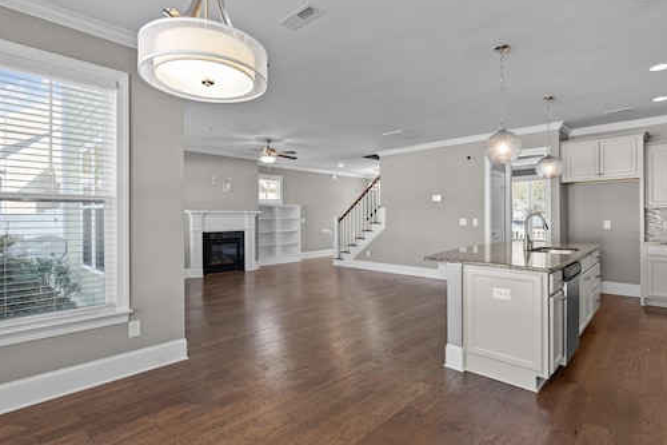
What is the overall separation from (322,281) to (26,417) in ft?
16.4

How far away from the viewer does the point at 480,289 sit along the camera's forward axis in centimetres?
292

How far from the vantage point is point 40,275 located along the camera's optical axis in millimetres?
2564

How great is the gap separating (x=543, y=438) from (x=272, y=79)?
12.3ft

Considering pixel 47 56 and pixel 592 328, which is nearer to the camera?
pixel 47 56

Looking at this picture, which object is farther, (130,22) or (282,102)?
(282,102)

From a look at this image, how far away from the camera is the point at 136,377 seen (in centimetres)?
289

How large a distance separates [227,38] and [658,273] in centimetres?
603

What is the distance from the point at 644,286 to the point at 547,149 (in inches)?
91.5

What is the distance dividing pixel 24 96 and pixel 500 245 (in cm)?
458

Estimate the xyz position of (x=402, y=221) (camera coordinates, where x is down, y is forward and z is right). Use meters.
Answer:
(-0.04, 7.79, 1.51)

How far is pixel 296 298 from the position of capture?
559 centimetres

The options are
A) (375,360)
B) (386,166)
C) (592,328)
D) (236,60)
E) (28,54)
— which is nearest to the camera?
(236,60)

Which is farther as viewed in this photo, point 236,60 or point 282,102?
point 282,102

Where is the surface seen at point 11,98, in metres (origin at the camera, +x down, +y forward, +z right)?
(-0.82, 2.41, -2.13)

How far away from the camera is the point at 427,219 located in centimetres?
734

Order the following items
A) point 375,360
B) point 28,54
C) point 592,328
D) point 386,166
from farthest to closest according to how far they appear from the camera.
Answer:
point 386,166, point 592,328, point 375,360, point 28,54

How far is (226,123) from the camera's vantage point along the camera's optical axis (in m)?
5.60

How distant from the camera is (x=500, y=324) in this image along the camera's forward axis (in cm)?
281

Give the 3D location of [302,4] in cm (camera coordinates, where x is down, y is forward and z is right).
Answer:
(-150, 246, -21)

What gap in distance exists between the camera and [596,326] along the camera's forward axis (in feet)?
13.4

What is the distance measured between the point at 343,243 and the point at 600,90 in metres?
6.17

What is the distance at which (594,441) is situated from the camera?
2035 millimetres
